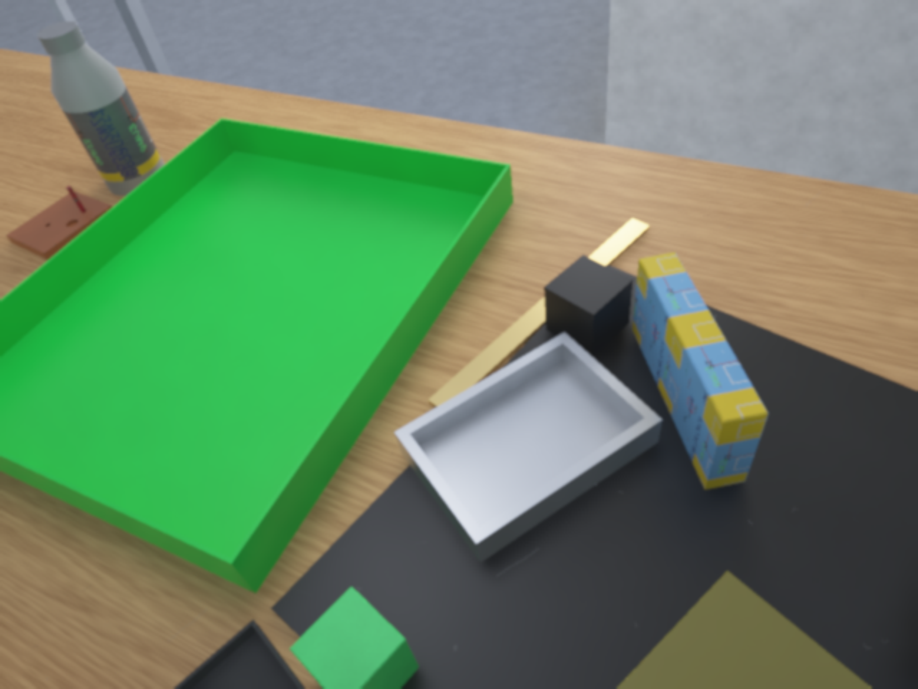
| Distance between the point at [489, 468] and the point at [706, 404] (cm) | 11.5 |
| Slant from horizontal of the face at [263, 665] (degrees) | 0 |
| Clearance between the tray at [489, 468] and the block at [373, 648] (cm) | 5.4 |
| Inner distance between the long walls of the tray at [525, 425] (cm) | 6.8 |
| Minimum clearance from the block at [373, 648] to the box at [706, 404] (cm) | 16.4 |
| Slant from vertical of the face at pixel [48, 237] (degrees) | 90 |
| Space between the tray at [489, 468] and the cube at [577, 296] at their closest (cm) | 0.9 |
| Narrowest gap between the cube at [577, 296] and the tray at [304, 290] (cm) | 7.3 |
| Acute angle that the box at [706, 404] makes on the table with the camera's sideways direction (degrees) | 81 |
